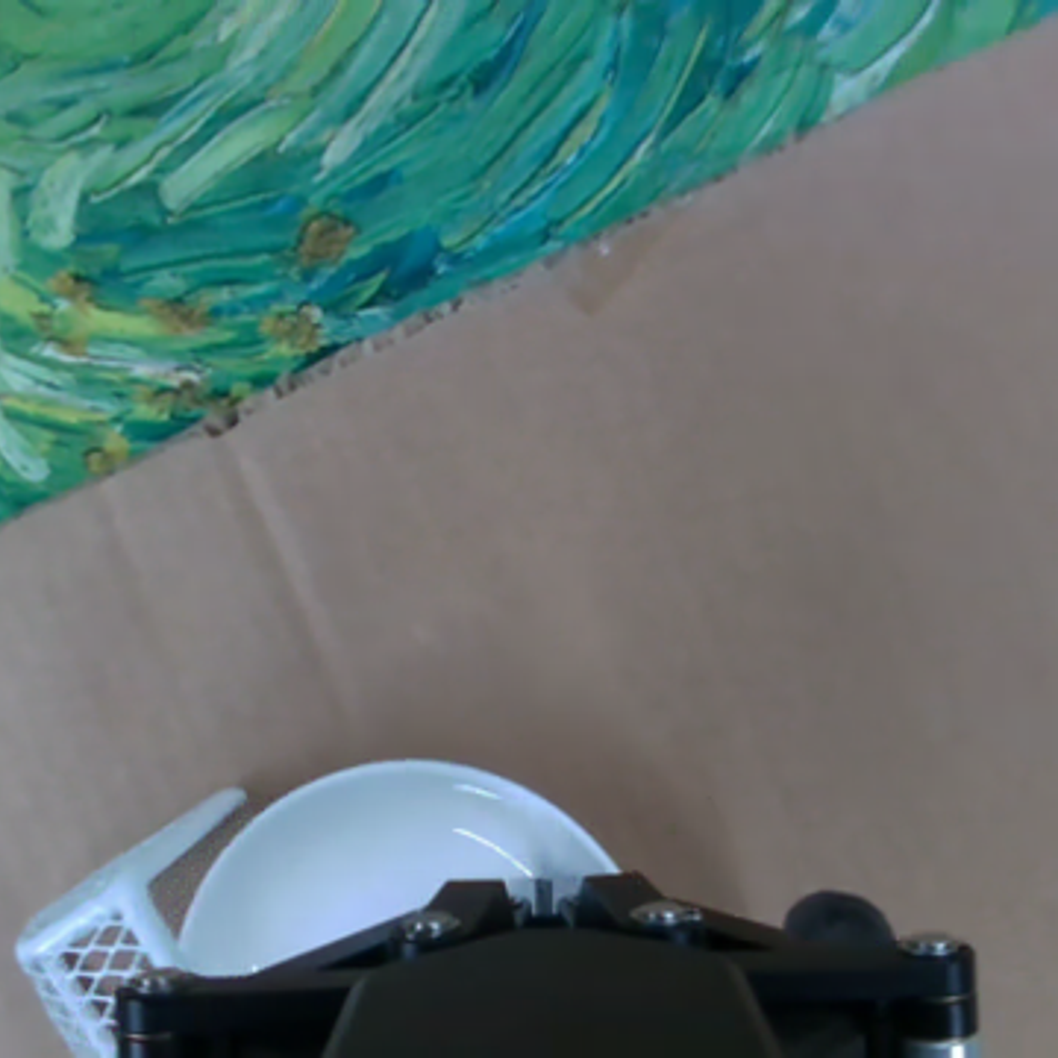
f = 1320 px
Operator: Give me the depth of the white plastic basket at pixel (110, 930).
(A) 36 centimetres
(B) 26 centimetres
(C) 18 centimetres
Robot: (B)
